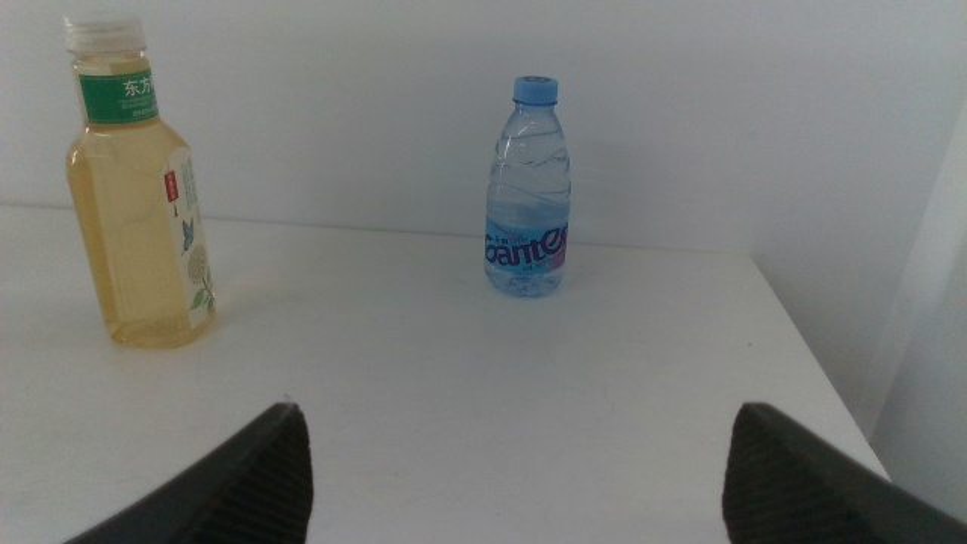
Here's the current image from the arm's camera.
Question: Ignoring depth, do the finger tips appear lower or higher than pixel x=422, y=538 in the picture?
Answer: higher

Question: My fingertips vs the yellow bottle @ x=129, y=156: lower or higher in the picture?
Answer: lower

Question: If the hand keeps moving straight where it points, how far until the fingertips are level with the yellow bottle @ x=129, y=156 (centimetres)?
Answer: 29.0 centimetres

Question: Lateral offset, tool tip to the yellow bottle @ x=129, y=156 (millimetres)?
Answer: left: 210 millimetres

